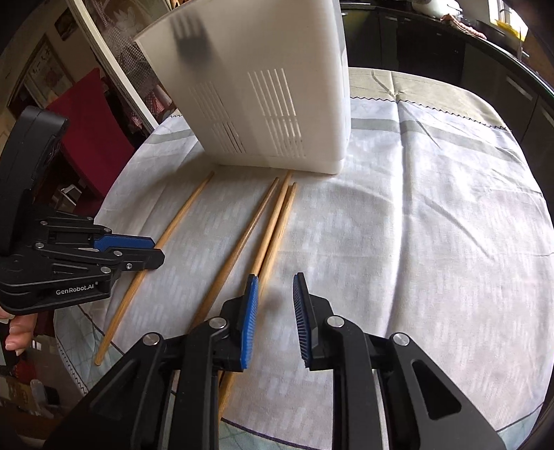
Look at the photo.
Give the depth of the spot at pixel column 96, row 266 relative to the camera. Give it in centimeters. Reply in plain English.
The range from the camera to the spot at pixel column 96, row 266 is 9.8 centimeters.
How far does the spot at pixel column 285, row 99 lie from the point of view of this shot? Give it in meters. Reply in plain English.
Measured from the camera, the spot at pixel column 285, row 99 is 0.120 meters away.
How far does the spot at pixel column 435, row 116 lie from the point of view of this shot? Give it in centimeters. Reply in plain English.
The estimated depth of the spot at pixel column 435, row 116 from the camera is 18.4 centimeters.
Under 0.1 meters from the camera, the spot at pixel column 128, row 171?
nope
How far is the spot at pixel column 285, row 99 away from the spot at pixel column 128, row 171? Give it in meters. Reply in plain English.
The spot at pixel column 285, row 99 and the spot at pixel column 128, row 171 sit about 0.294 meters from each other.
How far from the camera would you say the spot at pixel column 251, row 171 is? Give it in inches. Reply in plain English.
The spot at pixel column 251, row 171 lies at roughly 7.8 inches from the camera.
